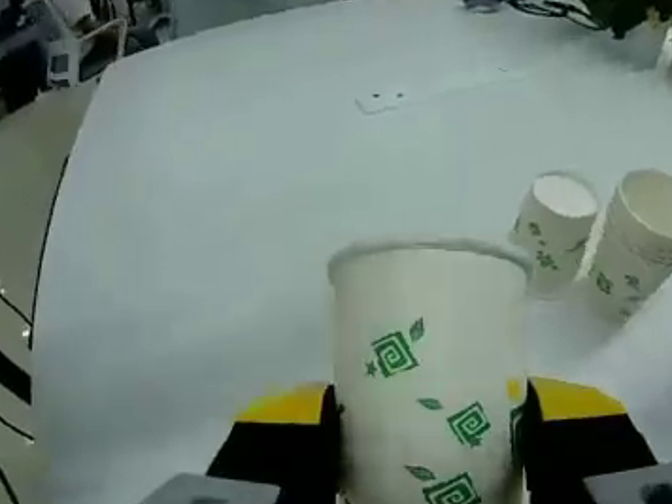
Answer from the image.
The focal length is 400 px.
Pixel column 289, row 276 closer than the paper cup at column 429, row 389? Return JSON.
=> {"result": false}
How far apart are pixel column 476, row 404 and the paper cup at column 429, row 389 in real space, point to point in centimetres? Return JSON.
=> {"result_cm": 1.2}
Pixel column 470, row 170 and pixel column 591, row 412: which one is nearer to the camera? Return JSON.
=> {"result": "pixel column 591, row 412"}
how far behind pixel column 486, row 503, depth-wise, is pixel column 588, row 319 in centimetres? Return JSON.
=> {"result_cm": 19.1}
How far is pixel column 289, row 276 to pixel column 588, row 319 in centimetres? Return JSON.
=> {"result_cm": 25.0}
Guess how far pixel column 476, row 404 is from the lens. In centimetres, please. Return JSON.
=> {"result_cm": 8.4}
Camera-to-pixel column 444, row 482 range in centimetres? Return JSON.
=> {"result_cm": 7.9}
